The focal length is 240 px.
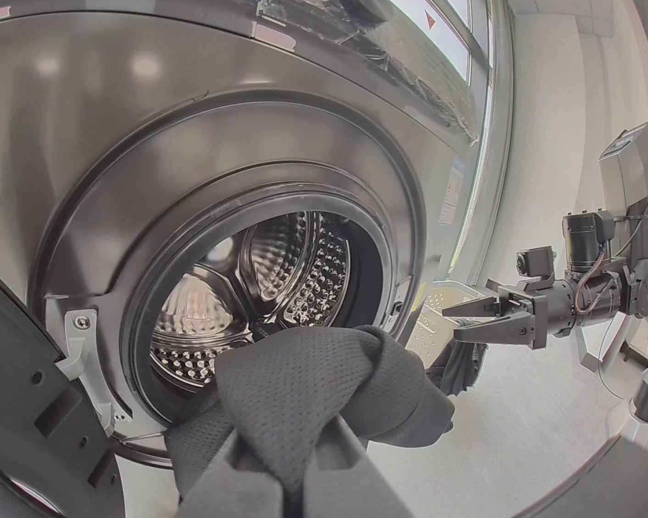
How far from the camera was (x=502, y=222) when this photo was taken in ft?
6.289

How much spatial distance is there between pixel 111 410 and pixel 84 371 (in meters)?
0.054

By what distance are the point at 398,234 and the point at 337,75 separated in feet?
0.637

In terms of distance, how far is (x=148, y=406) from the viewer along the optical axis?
15.9 centimetres

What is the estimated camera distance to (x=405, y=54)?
0.183 m

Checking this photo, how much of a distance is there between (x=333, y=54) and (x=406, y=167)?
143 mm

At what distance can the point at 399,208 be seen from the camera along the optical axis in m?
0.276

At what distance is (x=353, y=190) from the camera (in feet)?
0.726

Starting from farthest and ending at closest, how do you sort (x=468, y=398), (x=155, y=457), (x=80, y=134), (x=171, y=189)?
(x=468, y=398)
(x=155, y=457)
(x=171, y=189)
(x=80, y=134)

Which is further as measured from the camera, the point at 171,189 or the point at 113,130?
the point at 171,189

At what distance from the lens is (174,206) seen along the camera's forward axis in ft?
0.422

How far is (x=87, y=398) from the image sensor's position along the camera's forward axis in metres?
0.097

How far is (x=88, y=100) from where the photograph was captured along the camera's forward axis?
0.070 m

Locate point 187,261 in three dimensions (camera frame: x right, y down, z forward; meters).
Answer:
(-0.091, 0.002, 0.143)

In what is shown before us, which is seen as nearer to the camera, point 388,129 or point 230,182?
point 230,182

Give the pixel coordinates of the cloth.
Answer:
(305, 397)

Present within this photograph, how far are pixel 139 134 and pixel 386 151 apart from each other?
20.9 centimetres

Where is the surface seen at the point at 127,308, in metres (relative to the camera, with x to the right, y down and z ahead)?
(-0.132, 0.035, 0.127)
